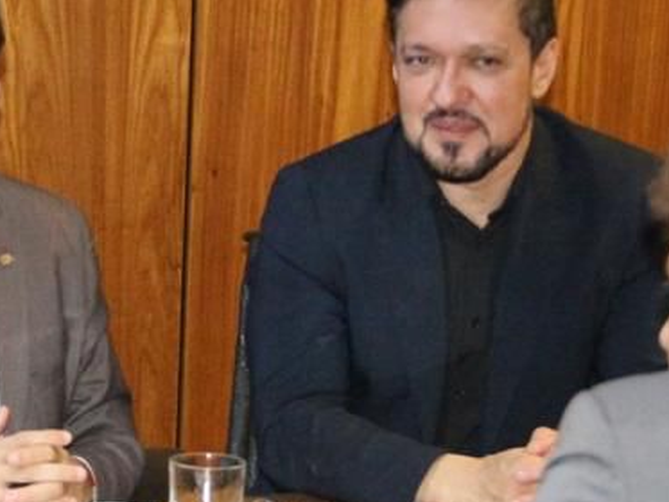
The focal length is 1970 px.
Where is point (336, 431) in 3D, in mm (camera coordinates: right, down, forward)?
(2, 256, 2797)

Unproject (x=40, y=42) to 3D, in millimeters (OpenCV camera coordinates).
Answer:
(-592, -421, 3950)

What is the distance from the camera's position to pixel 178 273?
4.18m

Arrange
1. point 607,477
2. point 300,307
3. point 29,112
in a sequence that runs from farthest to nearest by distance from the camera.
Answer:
point 29,112 > point 300,307 > point 607,477

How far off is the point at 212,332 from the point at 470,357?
117 centimetres

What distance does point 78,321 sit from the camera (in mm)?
2999

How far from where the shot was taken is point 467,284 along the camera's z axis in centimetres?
323

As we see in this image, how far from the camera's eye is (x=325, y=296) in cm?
309

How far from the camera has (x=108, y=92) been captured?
404cm

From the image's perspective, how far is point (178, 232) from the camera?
13.7 feet

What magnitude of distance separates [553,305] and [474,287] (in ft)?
0.45

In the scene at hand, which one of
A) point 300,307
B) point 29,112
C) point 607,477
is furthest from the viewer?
point 29,112

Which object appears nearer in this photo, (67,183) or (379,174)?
(379,174)

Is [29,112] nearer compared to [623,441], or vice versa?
[623,441]

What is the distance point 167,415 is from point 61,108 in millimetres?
716

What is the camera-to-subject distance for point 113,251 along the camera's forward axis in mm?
4105

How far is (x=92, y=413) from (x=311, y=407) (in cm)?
34

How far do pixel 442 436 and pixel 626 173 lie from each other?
56cm

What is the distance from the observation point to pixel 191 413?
425 cm

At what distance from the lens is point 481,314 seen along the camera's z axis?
3.19m

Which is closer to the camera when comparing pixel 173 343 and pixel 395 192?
pixel 395 192

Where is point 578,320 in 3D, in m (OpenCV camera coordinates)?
(0.39, 0.11, 3.19)

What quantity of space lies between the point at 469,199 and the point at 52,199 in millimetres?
688
